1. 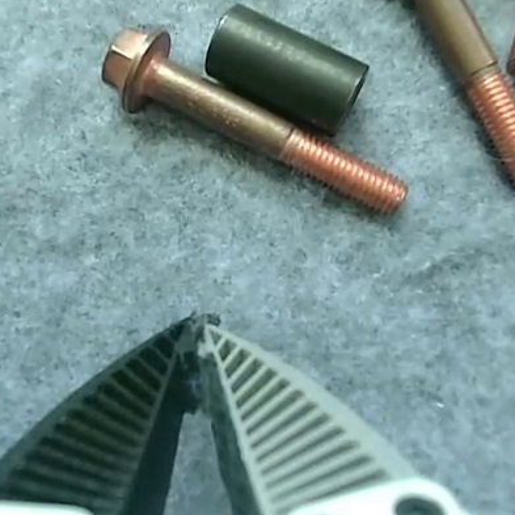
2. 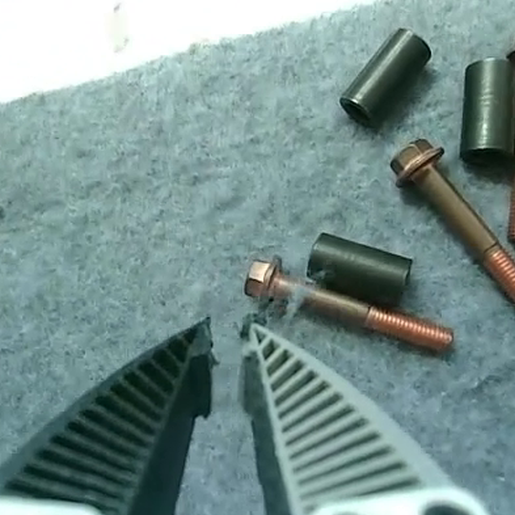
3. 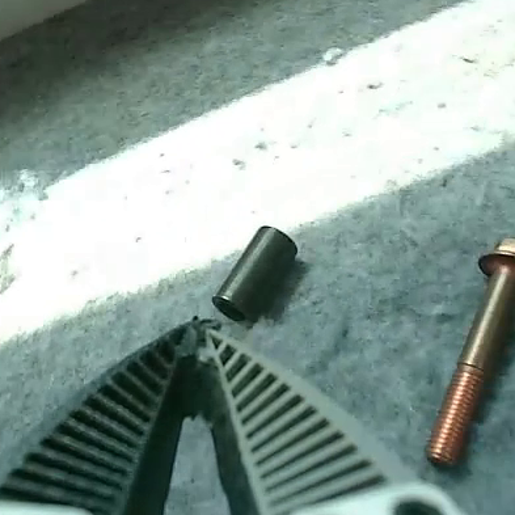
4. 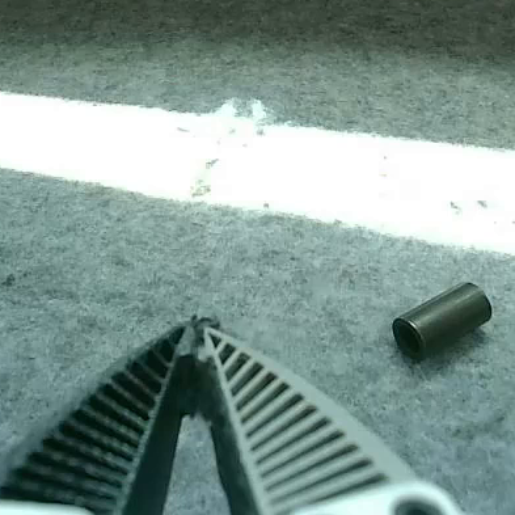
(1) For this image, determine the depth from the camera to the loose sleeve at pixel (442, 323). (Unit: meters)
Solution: 0.220
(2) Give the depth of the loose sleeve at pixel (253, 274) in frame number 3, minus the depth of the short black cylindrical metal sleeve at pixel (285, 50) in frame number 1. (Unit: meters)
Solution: 0.083
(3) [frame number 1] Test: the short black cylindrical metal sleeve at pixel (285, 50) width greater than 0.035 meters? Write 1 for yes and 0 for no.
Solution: 0
